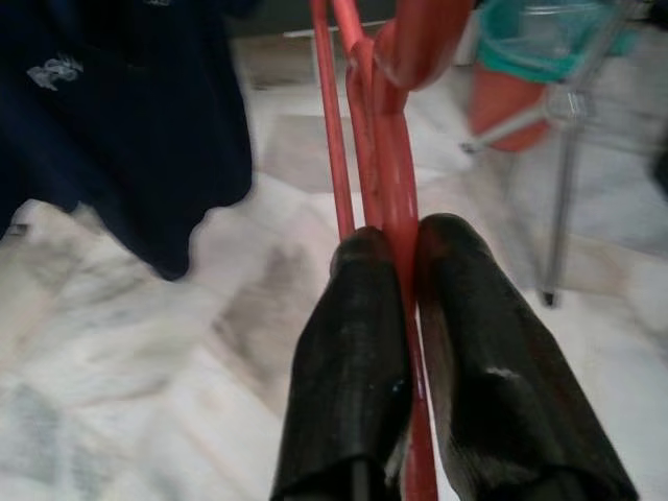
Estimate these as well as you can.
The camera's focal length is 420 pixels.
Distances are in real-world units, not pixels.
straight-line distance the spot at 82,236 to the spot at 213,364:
432 millimeters.
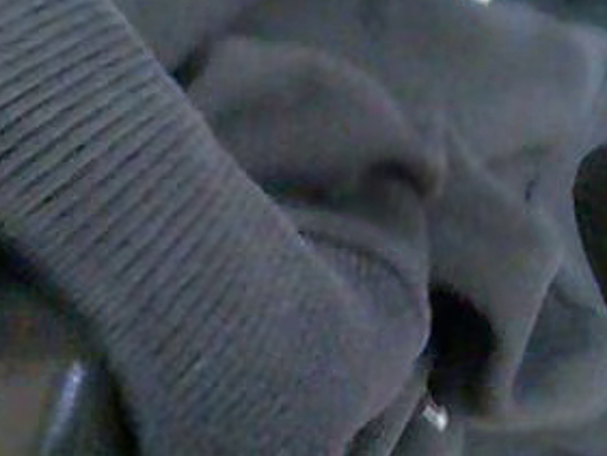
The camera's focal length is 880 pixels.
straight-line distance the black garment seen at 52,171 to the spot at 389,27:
86 millimeters.
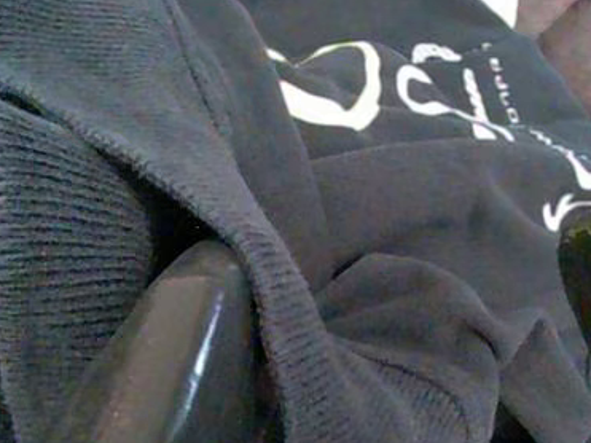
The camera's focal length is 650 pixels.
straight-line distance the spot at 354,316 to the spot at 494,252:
56 millimeters.
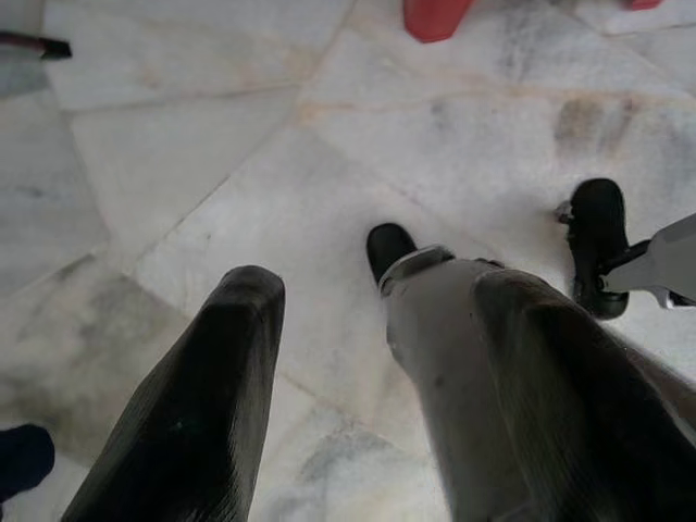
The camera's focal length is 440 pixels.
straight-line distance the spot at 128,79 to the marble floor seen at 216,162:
164 millimeters.
